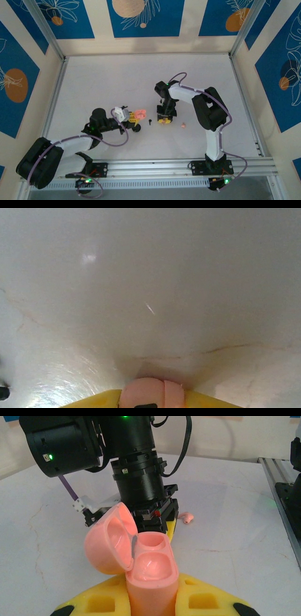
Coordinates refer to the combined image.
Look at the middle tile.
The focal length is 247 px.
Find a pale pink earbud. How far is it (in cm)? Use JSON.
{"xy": [151, 401], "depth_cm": 7.7}
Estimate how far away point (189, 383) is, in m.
0.08
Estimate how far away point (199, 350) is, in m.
0.07
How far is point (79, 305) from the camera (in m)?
0.07
